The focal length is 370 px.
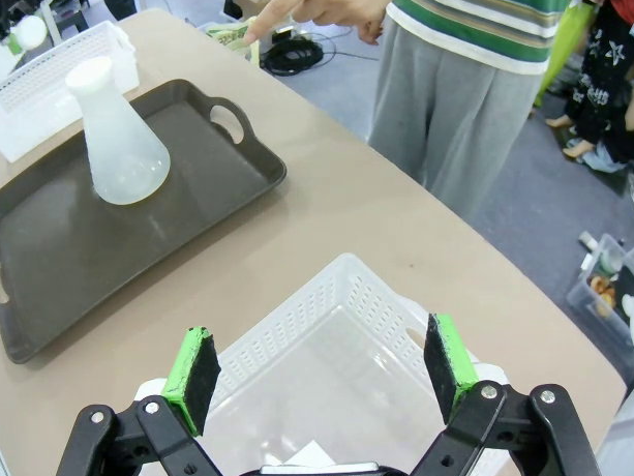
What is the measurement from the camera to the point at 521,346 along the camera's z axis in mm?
343

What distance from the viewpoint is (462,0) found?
0.466 meters

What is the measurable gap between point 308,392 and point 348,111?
1737mm

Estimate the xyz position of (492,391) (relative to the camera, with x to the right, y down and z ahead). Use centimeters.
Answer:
(4.7, 4.1, 8.7)

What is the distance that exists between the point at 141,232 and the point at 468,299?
1.217 ft

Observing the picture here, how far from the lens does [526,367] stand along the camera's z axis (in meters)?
0.330

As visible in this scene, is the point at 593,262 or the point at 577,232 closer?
the point at 593,262

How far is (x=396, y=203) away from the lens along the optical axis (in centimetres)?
43.7

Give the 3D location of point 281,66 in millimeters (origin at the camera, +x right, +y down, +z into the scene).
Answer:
(-203, -996, 2027)

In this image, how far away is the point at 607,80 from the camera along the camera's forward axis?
1.393 metres

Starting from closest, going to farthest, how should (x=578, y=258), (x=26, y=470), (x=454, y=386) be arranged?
(x=454, y=386) < (x=26, y=470) < (x=578, y=258)

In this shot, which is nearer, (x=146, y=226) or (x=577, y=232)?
(x=146, y=226)

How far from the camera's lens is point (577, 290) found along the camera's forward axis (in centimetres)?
127.8

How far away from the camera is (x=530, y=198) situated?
1618 mm

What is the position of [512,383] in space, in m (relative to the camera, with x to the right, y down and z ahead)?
(0.197, 0.145, 0.322)

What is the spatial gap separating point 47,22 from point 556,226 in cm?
296.3

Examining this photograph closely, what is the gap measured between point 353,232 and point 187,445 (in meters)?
0.348

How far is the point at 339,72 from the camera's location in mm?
2041

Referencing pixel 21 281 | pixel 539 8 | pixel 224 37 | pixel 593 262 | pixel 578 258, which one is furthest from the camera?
pixel 224 37

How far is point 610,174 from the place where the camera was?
5.728 feet

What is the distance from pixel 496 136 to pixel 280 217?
0.472 m

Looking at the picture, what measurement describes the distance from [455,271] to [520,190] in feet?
5.024
